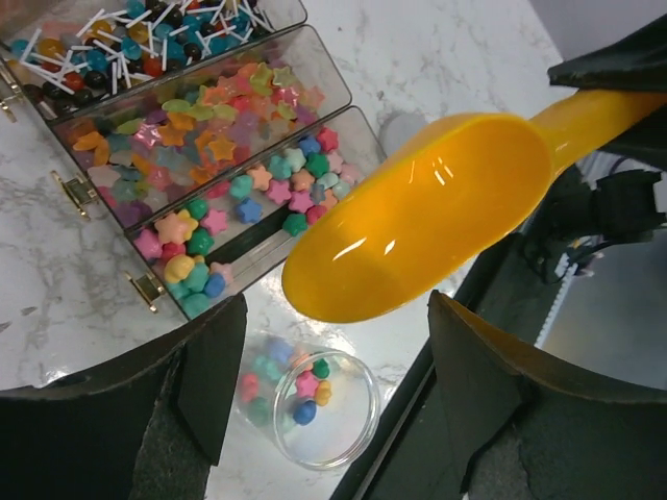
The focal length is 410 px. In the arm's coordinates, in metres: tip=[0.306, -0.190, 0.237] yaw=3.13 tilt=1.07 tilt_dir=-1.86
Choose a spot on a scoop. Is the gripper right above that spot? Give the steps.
Scoop: at (473, 174)
Where the gripper would land: (318, 302)
Gap right in the image ≈ 0.063 m
Gap up in the image ≈ 0.055 m
Image right, in the arm's axes = (cos(yaw), sin(yaw)) = (cos(3.13), sin(3.13)) = (-1.000, 0.012)
Image up, in the arm's axes = (-sin(yaw), cos(yaw)) = (-0.012, -1.000)
Move = gap right × image right + gap up × image up = 0.063 × (-1.000, 0.012) + 0.055 × (-0.012, -1.000) = (-0.064, -0.054) m
Target = tip + move = (0.306, -0.190) + (-0.064, -0.054) = (0.242, -0.244) m
Distance to move = √((-0.064)² + (-0.054)²) = 0.084 m
Lined up (within 0.02 m)? 0.084 ≥ 0.02, so no
